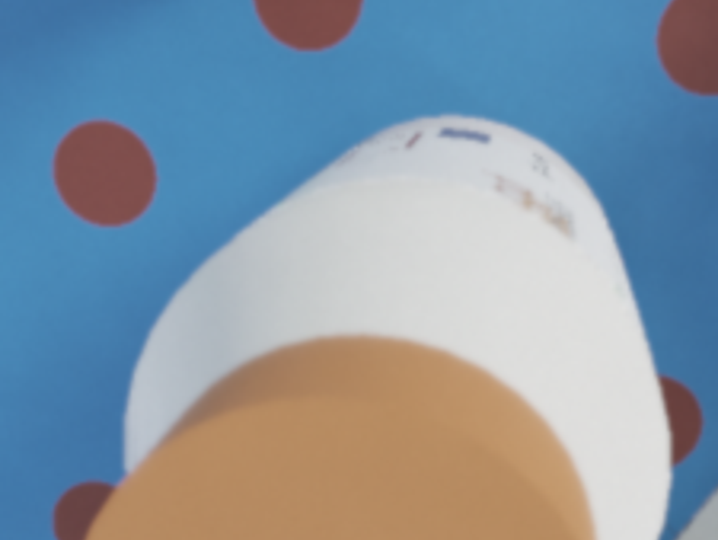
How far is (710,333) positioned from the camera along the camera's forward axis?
0.504ft

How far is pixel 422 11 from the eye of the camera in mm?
151

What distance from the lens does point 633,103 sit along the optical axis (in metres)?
0.149

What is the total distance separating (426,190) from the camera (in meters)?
0.094

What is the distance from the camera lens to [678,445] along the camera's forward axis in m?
0.157

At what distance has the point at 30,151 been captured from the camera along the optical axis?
161 millimetres

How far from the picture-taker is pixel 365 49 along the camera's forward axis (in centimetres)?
15.3

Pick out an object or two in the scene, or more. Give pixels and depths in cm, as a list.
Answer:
- bottle (378,512): 6.5 cm

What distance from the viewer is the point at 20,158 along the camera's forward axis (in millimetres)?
162
